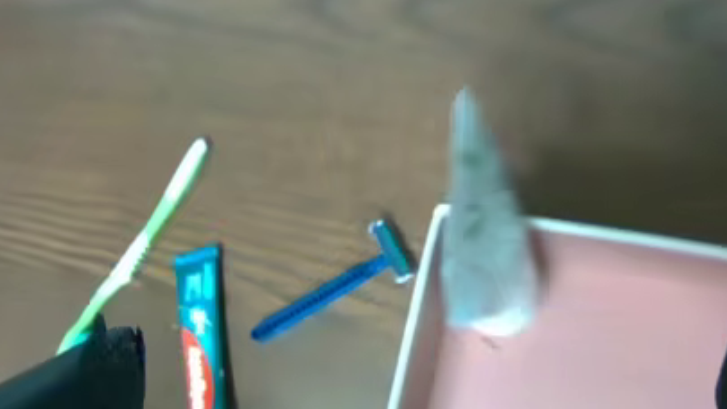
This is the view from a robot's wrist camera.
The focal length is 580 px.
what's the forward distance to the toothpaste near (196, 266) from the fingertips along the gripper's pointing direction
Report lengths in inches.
10.7in
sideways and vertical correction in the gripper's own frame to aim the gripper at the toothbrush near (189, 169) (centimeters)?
left: 18.5cm / down: 11.6cm
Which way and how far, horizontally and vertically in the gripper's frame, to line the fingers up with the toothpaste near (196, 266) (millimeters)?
left: 166mm / down: 164mm
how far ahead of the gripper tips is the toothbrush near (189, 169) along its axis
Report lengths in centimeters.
32.9cm
